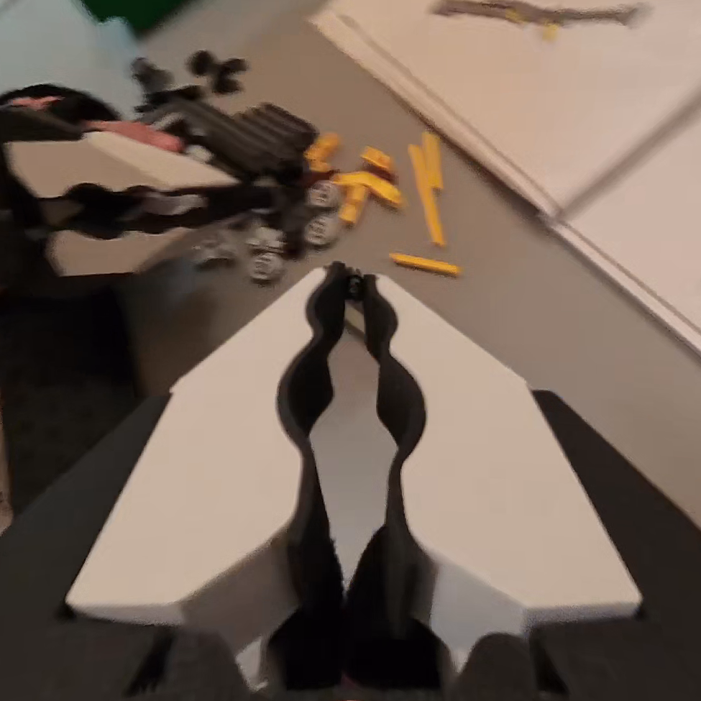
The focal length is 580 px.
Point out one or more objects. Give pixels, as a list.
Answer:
- tiny black pin (353,284)

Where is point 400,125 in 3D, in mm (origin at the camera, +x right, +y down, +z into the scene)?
(32, -140, 355)

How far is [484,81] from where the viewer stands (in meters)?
0.332

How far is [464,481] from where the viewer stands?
79mm

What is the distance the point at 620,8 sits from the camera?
0.303 m

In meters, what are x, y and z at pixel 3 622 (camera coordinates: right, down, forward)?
(-0.037, 0.029, 0.064)

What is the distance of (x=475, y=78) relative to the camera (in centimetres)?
33.6

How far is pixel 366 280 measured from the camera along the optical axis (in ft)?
0.437

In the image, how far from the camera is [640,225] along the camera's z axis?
0.879ft

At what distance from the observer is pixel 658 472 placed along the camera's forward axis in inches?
9.20

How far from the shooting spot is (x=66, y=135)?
0.807ft
